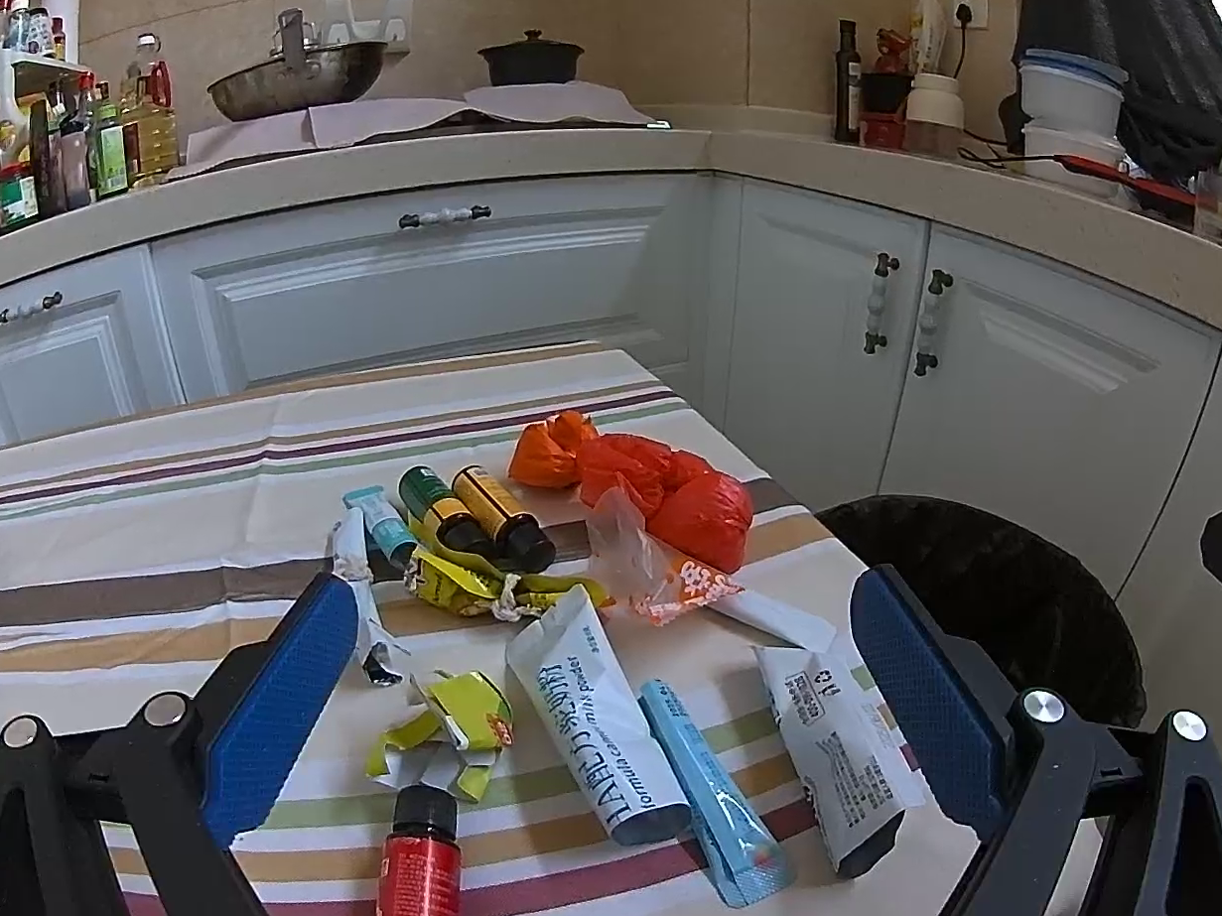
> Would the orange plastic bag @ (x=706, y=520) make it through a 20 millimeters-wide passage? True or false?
false
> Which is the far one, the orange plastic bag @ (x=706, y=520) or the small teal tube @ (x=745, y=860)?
the orange plastic bag
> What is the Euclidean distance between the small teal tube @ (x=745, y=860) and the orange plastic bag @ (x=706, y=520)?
143 millimeters
